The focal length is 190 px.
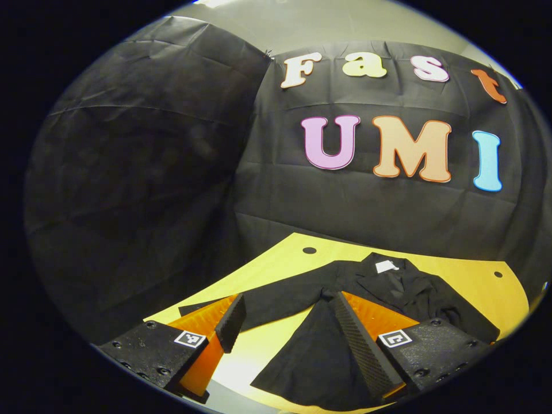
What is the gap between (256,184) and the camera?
1.019m

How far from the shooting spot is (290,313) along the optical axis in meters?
0.328

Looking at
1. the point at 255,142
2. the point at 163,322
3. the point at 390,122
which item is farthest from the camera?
the point at 255,142

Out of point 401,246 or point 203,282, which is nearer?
point 401,246

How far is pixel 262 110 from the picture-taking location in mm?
975

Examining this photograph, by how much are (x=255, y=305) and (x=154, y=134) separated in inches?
28.72

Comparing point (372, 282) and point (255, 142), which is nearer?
point (372, 282)

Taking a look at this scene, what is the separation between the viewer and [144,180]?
0.548 m

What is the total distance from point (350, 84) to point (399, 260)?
895 millimetres

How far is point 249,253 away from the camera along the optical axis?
1117mm

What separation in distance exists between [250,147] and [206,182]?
0.371m

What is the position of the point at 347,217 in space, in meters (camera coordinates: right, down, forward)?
(0.312, 0.053, 0.759)

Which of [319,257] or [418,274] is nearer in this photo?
[418,274]

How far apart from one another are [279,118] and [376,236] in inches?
33.64

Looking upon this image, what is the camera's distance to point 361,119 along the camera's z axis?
644 mm

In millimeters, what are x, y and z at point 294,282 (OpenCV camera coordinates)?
(44, 224, 440)

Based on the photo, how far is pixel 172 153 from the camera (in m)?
0.637

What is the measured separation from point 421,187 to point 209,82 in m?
1.097

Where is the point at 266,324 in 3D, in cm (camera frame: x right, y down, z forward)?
(-2.6, 26.8, 29.9)

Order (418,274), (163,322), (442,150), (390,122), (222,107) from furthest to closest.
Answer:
(222,107) → (390,122) → (442,150) → (418,274) → (163,322)

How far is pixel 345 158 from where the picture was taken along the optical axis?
0.731 m

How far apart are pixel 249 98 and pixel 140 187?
33.35 inches

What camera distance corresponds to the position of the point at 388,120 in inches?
22.33
